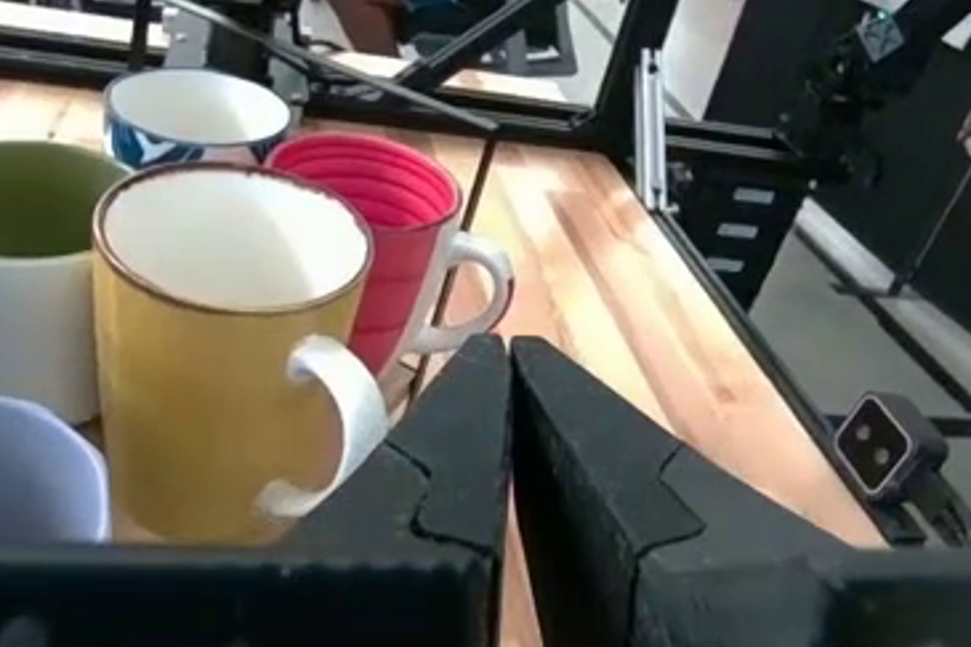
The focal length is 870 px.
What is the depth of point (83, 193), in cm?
36.5
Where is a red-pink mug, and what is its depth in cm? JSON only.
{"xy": [381, 177], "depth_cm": 39.9}
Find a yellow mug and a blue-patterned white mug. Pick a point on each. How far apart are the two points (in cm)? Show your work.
Yellow mug: at (246, 416), depth ≈ 28.4 cm
Blue-patterned white mug: at (184, 113), depth ≈ 39.6 cm
Difference across the image ≈ 12.6 cm
Depth difference = 39.6 - 28.4 = 11.2 cm
Total distance = √(difference across the image² + depth difference²) = √(12.6² + 11.2²) = 16.9 cm
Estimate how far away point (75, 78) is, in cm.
73.4
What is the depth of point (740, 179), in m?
0.875
